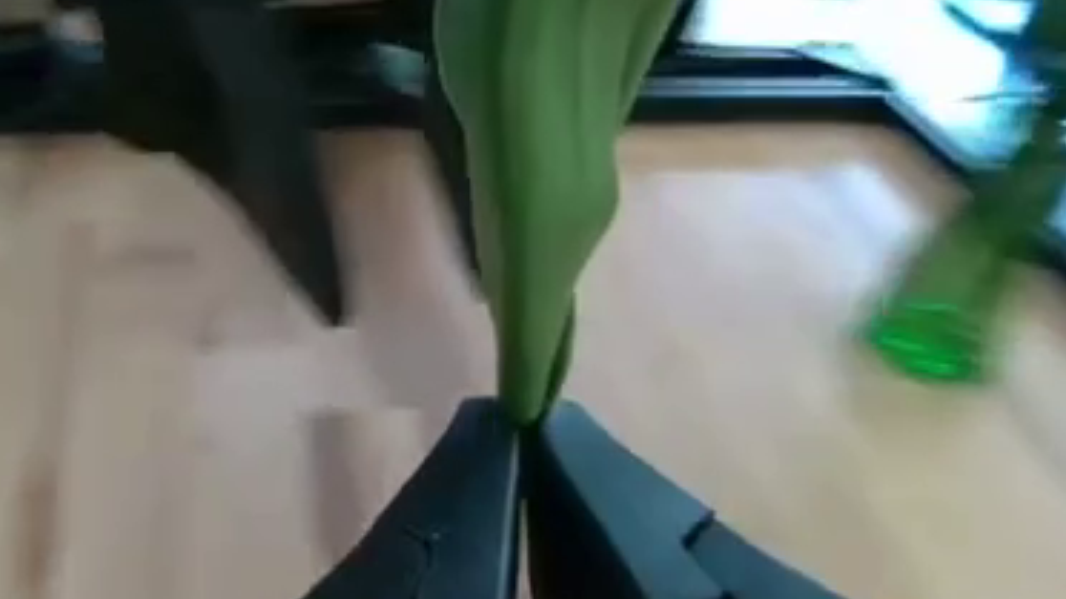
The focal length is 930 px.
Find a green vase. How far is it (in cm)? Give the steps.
Pixel: (935, 322)
Edges: (910, 373), (1064, 142)
Size in pixels = sqrt((1064 - 910)^2 + (373 - 142)^2) = 278 px
Actual size: about 12.1 cm
Depth = focal length * actual size / size in pixels = 930 * 12.1 / 278 = 40.5 cm
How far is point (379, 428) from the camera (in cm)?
36.7
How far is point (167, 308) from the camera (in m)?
0.409
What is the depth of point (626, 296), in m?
0.448
